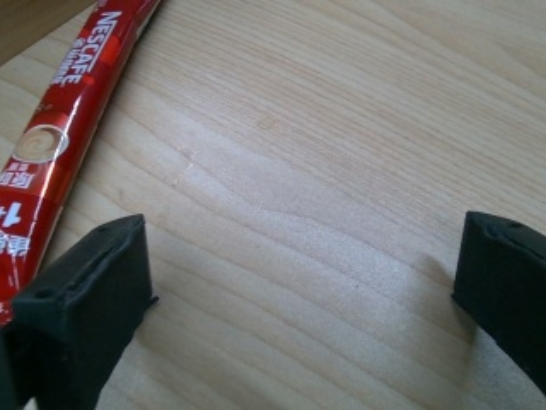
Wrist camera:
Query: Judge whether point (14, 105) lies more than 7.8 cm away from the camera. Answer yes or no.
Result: Yes.
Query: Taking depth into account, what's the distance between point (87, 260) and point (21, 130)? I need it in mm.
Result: 89 mm.
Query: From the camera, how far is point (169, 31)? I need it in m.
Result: 0.152 m.
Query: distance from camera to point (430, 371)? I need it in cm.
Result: 9.1 cm.
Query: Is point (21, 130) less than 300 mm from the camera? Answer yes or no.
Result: Yes.
